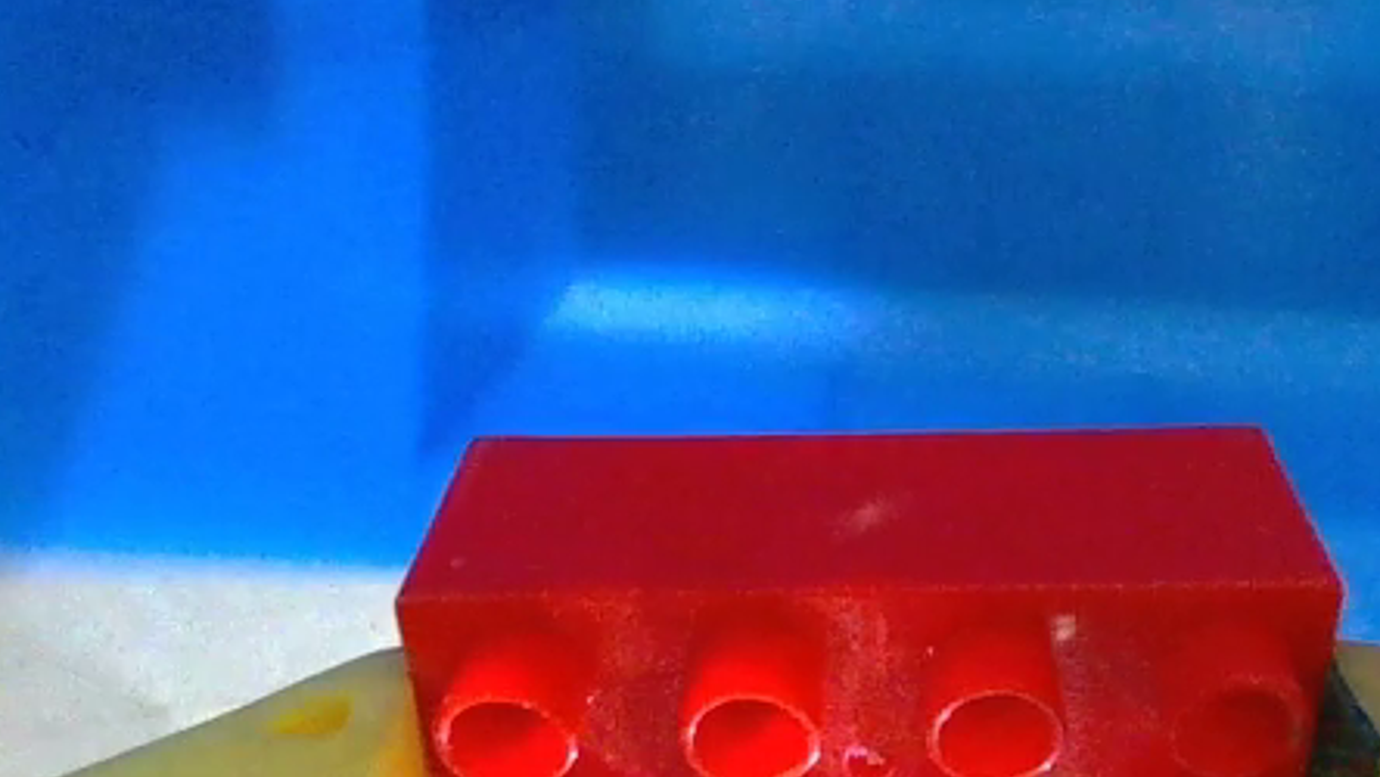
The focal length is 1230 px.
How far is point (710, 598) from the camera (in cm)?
7.9
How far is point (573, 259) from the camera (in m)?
0.182
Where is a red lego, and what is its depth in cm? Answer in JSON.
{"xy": [763, 682], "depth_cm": 7.6}
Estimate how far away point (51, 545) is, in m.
0.105
